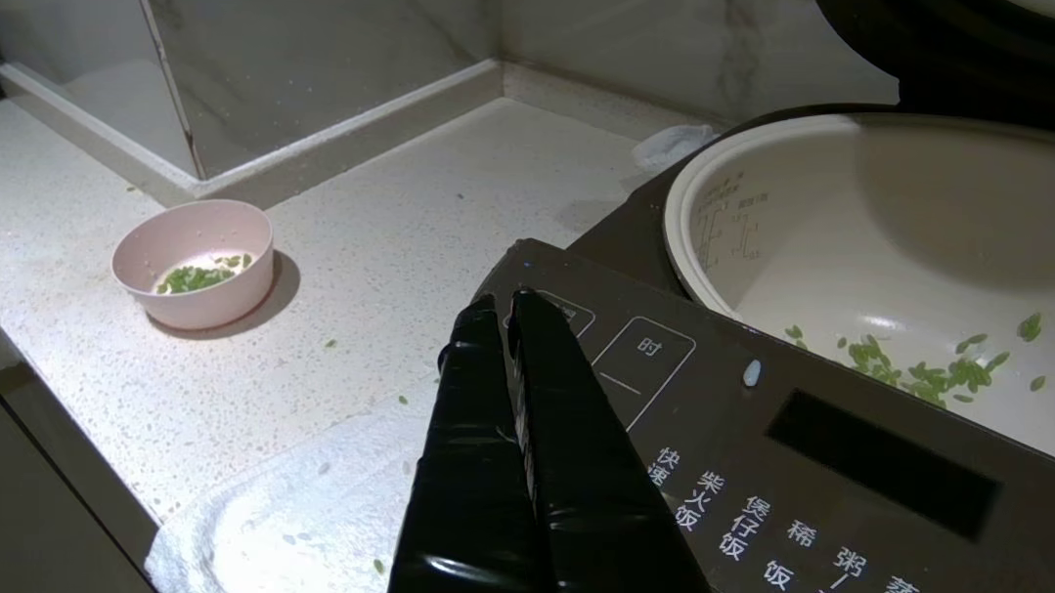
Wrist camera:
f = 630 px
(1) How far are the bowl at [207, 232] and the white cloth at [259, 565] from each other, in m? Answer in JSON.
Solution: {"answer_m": 0.303}
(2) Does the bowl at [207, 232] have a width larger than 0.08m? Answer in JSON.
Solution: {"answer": true}
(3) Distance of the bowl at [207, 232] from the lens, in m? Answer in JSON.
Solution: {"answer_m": 0.520}
